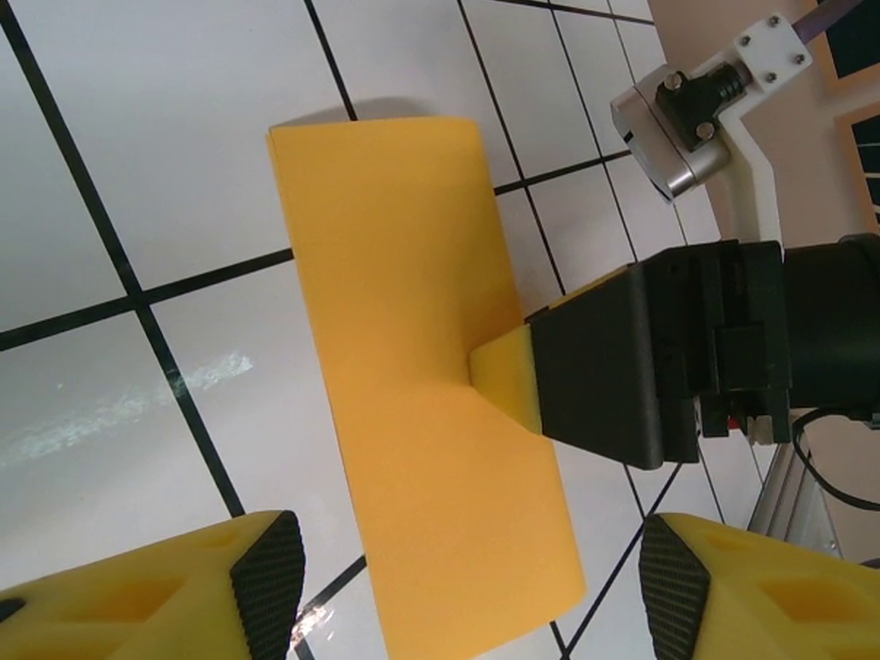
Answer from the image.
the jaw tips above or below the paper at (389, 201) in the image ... below
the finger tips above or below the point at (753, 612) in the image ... above
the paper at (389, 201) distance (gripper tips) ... 5.7 in
